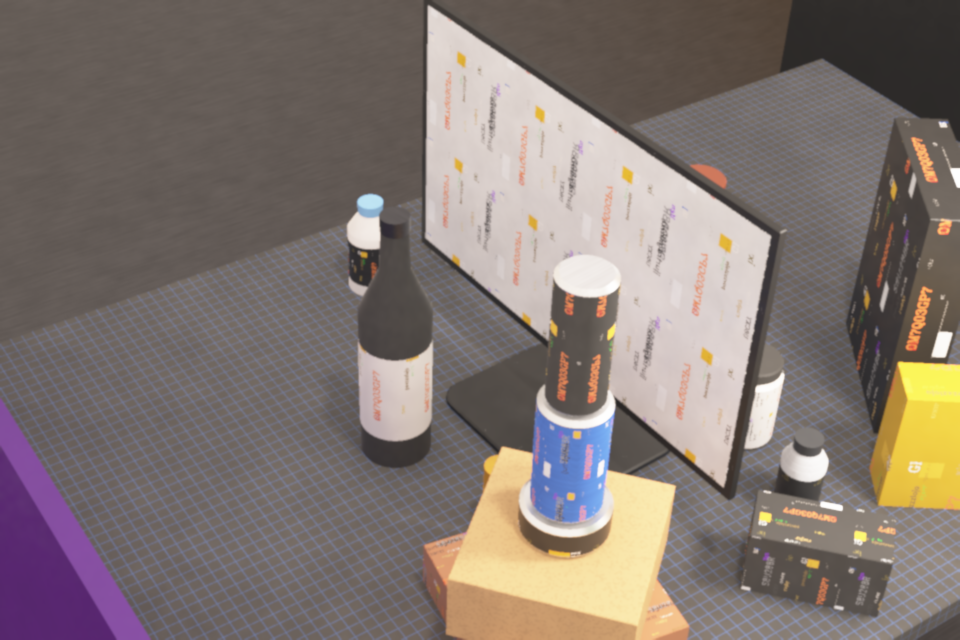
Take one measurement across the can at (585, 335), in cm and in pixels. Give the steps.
Real size ~ 5.1 cm
Edge pixels: (549, 333), (613, 338)
Size in pixels = sqrt((613 - 549)**2 + (338 - 333)**2) = 64 px
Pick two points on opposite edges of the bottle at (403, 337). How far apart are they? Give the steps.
Real size ~ 7.4 cm
Edge pixels: (358, 337), (432, 337)
Size in pixels = 432 - 358 = 74 px
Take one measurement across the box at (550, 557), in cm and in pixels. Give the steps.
Real size ~ 17.4 cm
Edge pixels: (464, 538), (655, 581)
Size in pixels = sqrt((655 - 464)**2 + (581 - 538)**2) = 196 px
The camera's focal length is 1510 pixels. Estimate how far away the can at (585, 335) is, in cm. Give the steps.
Depth = focal length * real size / size in pixels = 1510 * 5.1 / 64 = 120.3 cm
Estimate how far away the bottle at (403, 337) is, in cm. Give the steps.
Depth = focal length * real size / size in pixels = 1510 * 7.4 / 74 = 151.0 cm
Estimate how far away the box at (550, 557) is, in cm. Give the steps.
Depth = focal length * real size / size in pixels = 1510 * 17.4 / 196 = 134.1 cm
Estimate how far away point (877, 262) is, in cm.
168.4
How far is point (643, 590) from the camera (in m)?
1.315
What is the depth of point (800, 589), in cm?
146.8
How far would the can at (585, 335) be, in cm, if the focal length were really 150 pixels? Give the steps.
Depth = focal length * real size / size in pixels = 150 * 5.1 / 64 = 12.0 cm
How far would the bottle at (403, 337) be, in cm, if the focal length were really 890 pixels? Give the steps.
Depth = focal length * real size / size in pixels = 890 * 7.4 / 74 = 89.0 cm
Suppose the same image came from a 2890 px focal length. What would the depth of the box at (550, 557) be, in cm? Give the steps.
Depth = focal length * real size / size in pixels = 2890 * 17.4 / 196 = 256.6 cm
